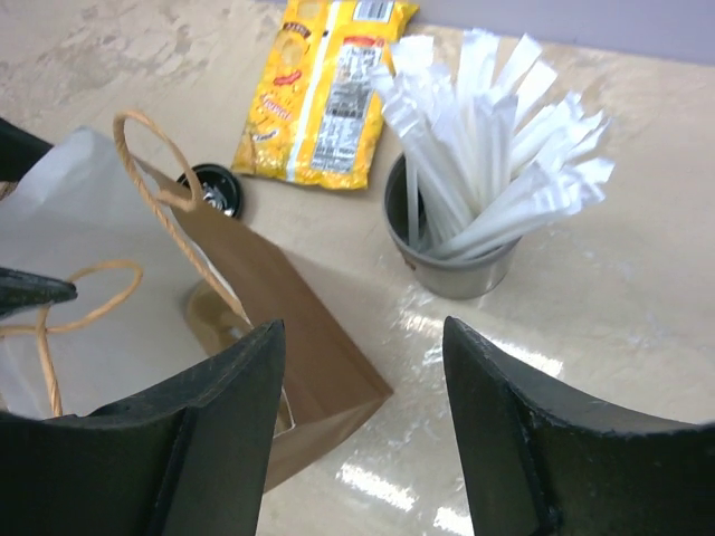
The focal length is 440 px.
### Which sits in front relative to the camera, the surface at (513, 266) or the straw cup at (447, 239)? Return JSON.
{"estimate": "straw cup at (447, 239)"}

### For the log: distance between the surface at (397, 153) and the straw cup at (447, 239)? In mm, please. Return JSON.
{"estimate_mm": 174}

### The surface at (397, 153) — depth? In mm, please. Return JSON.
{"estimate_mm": 493}

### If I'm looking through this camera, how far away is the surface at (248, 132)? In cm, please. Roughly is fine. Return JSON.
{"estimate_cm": 51}

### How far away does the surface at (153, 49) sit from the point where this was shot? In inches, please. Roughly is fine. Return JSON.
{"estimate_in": 24}

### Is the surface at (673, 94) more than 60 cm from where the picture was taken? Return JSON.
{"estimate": false}

